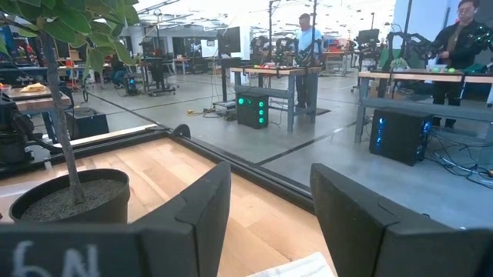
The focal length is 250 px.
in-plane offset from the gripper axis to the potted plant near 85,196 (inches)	8.9 left, 5.2 down
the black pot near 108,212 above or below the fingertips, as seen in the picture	below
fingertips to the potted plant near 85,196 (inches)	12.5
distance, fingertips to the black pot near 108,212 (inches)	10.5
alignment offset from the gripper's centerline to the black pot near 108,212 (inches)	7.0 left, 5.2 down
